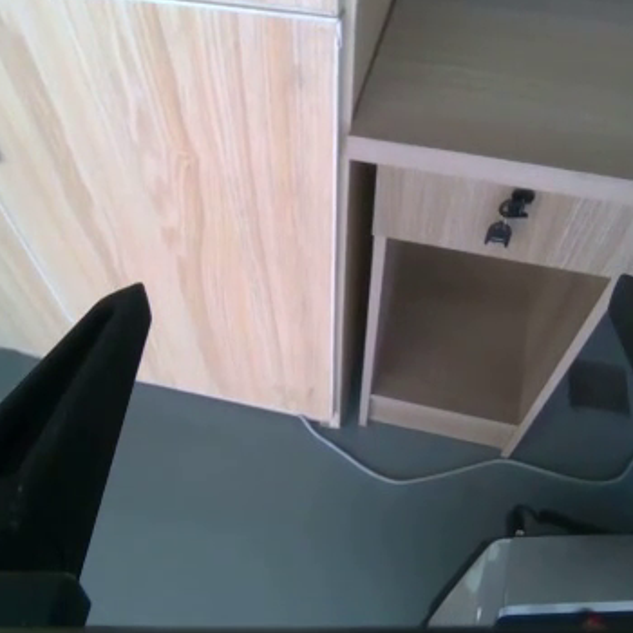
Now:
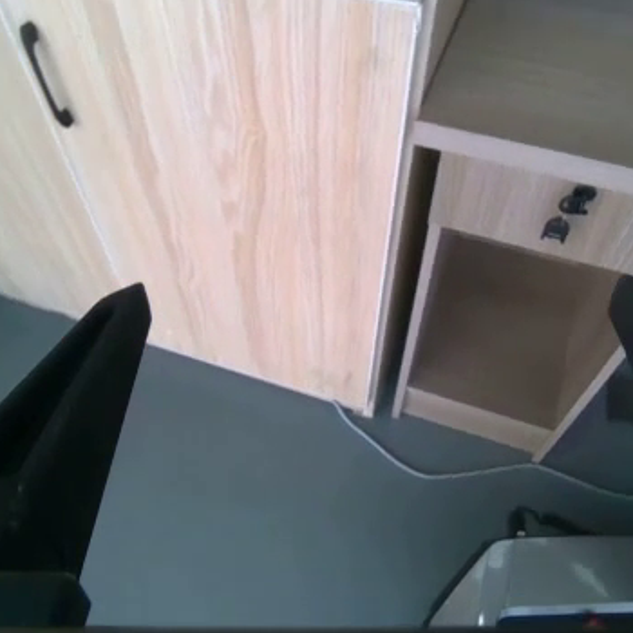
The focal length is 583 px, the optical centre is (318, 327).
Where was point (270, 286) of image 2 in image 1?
[220, 308]
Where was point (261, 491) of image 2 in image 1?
[232, 513]
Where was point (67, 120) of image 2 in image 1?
out of view
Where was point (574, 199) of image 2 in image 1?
[513, 203]
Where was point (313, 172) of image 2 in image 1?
[251, 193]
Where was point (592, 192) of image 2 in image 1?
[530, 195]
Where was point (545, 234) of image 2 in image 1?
[488, 238]
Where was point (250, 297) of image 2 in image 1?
[202, 320]
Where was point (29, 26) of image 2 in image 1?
out of view
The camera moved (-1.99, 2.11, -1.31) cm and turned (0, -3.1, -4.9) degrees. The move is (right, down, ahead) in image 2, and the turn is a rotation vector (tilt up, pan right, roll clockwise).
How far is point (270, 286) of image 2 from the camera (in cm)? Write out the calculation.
Match in image 1: (220, 308)
Lens distortion: small
Without the rotation = (220, 308) rotated by (0, 3.1, 4.9) degrees = (254, 301)
Disparity in x = 254 − 270 = -16 px
Pixels from centre = 254 − 318 = -64 px
Depth = (focal length × move right − pixels from centre × move ahead) / disparity = (583 × (-1.99) − (-64) × (-1.31)) / (-16) = (-1160.17 − 83.84) / (-16) = -1244.01 / (-16) = 77.8 cm
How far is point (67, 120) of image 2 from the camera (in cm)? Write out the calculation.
Match in image 1: out of view, so can't triangulate
Depth ≈ 63.5 cm
